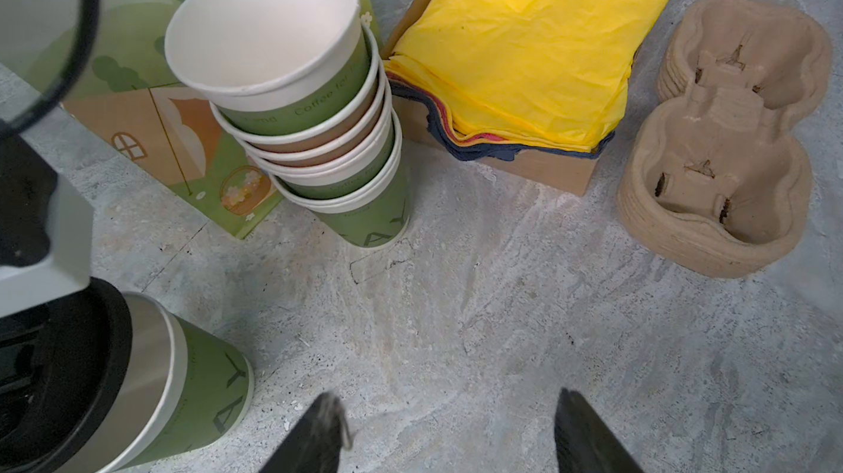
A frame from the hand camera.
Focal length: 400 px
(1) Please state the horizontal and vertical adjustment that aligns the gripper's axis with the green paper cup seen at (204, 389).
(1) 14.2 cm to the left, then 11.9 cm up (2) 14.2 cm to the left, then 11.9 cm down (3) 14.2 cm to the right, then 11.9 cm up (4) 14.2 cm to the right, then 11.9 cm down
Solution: 2
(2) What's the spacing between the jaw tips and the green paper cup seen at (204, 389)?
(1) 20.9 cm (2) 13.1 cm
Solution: 1
